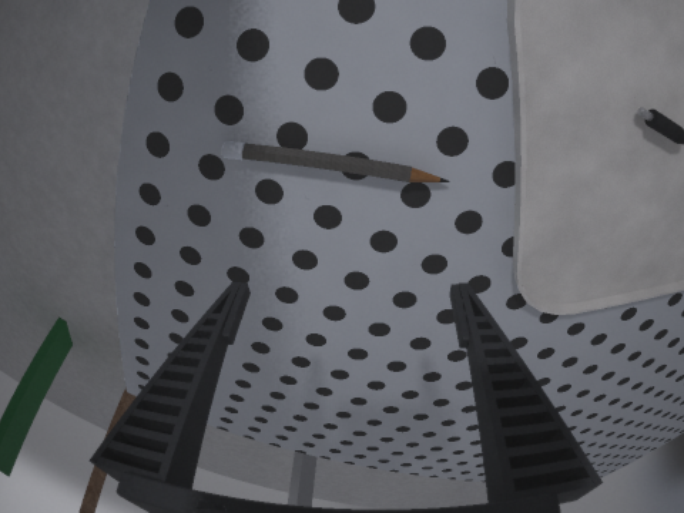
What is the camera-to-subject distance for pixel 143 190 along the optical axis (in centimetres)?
23.5

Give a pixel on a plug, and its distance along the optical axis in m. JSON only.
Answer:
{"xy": [663, 126], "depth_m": 0.149}

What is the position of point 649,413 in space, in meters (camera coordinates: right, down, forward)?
(0.486, 0.257, 0.408)

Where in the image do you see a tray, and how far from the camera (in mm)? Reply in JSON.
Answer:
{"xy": [620, 171], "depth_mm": 185}

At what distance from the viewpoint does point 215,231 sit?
25.2 centimetres

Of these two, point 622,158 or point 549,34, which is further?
point 622,158

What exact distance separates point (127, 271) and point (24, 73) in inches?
57.05

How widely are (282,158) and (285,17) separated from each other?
0.257 feet

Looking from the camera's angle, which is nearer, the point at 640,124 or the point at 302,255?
the point at 640,124

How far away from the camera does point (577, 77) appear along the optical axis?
15.6cm

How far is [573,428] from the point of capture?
1.391 ft

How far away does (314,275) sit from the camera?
27.0cm

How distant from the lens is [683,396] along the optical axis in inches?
14.91

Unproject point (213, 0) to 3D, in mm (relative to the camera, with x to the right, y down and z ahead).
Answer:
(-71, -133, 155)

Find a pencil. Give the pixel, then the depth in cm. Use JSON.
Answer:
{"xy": [327, 161], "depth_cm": 20.1}

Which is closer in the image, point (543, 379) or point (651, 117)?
point (651, 117)

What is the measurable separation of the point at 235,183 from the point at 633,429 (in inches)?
27.38

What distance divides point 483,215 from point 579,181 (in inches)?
2.65

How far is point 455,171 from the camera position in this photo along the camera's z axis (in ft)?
0.678

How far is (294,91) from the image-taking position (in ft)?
0.610
